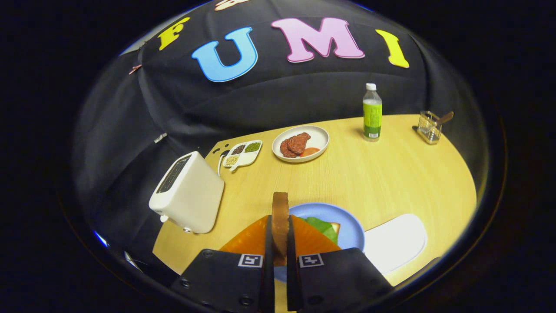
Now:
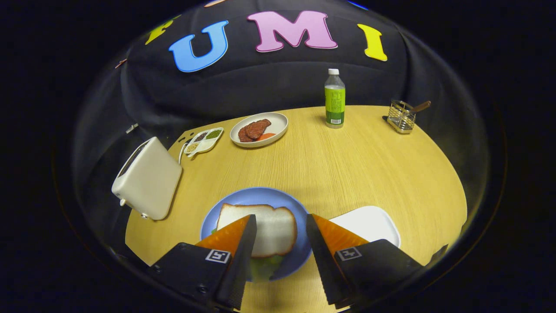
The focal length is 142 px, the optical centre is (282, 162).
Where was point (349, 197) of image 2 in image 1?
[389, 207]
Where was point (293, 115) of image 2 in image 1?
[330, 128]
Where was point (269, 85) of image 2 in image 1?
[303, 97]
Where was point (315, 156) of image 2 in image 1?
[358, 170]
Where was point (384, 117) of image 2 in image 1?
[414, 127]
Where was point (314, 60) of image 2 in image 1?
[344, 70]
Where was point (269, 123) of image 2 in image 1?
[309, 137]
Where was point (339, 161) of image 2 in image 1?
[380, 174]
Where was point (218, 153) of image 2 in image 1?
[262, 167]
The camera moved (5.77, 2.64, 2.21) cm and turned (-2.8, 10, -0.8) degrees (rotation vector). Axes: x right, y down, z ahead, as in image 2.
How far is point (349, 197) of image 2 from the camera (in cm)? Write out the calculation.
Match in image 1: (389, 207)
Lens distortion: too large to triangulate
Depth by eye ≈ 24.5 cm
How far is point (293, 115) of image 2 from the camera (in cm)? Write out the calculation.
Match in image 1: (330, 128)
Lens distortion: too large to triangulate
Depth by eye ≈ 54.0 cm
